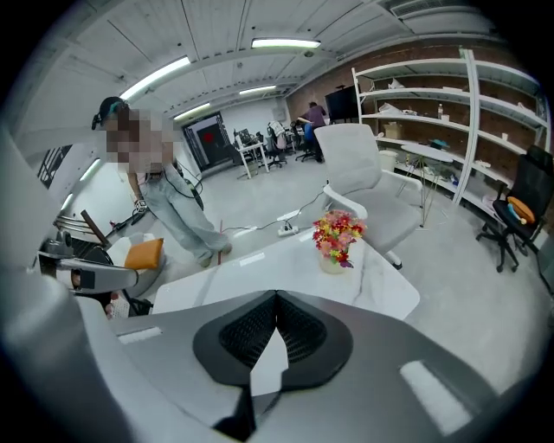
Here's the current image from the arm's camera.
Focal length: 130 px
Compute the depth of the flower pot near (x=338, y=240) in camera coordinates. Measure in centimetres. approximately 31.1cm
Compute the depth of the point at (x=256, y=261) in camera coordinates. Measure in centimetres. approximately 54.1cm
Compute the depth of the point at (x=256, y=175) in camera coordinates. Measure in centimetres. approximately 326.6cm
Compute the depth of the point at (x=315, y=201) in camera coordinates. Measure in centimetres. approximately 163.8cm
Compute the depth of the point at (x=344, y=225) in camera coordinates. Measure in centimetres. approximately 34.4cm
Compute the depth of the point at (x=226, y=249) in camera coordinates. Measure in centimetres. approximately 125.7cm
